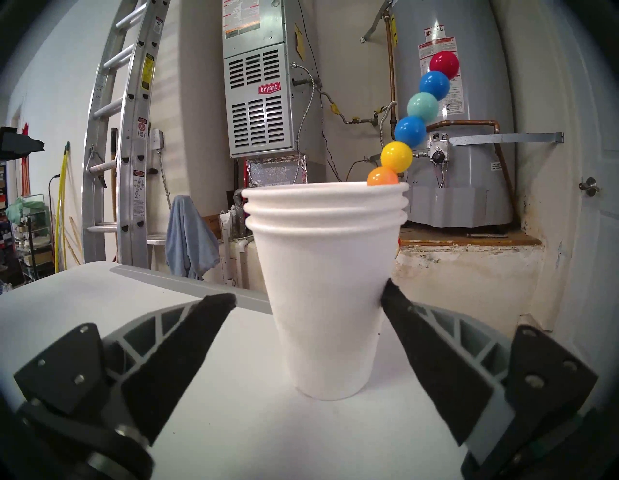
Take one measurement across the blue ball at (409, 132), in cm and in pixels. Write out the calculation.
Physical size ~ 1.6 cm
Edges: (404, 143), (417, 117)
Size in the image = sqrt((417 - 404)**2 + (143 - 117)**2) = 29 px
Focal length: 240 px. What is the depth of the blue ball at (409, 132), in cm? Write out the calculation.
Distance = focal length * physical size / size in the image = 240 * 1.6 / 29 = 13.2 cm
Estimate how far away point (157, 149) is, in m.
1.28
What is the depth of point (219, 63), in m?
1.47
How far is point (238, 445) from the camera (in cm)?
10.5
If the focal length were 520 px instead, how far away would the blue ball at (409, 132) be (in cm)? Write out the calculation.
Distance = focal length * physical size / size in the image = 520 * 1.6 / 29 = 28.7 cm
